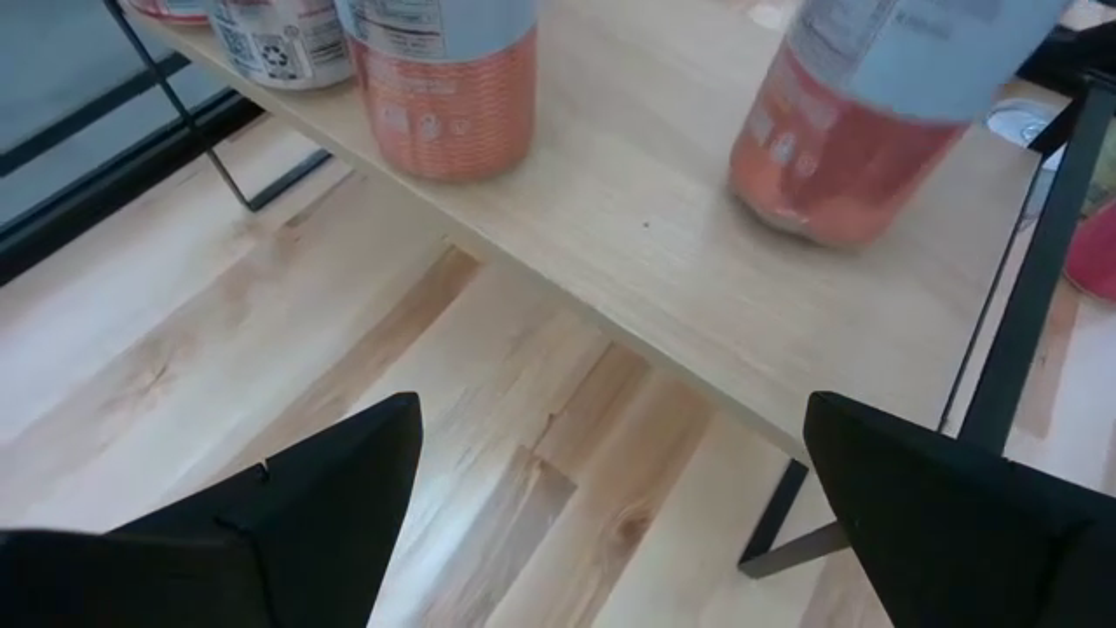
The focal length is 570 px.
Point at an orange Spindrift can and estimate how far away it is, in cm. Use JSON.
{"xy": [443, 51], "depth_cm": 16.4}
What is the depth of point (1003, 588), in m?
0.07
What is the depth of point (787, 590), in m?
0.30
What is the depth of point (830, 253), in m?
0.22
